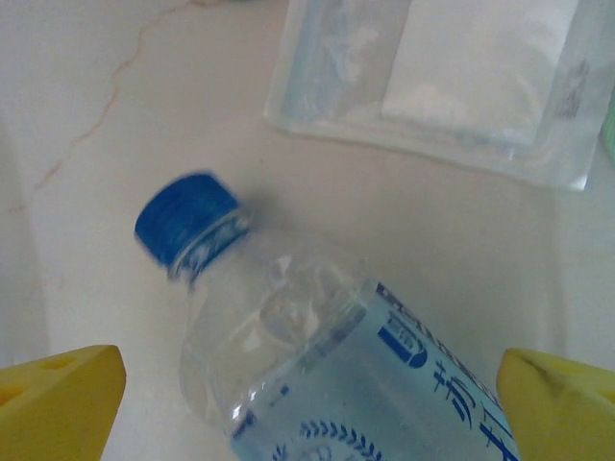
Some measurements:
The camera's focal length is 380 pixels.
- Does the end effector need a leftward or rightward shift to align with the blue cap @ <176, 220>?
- left
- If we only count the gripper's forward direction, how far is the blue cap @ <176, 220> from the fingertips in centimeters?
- 3.3 centimeters
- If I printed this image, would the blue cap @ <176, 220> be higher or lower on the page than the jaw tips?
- higher
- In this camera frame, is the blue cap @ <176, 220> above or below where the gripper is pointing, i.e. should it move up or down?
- up
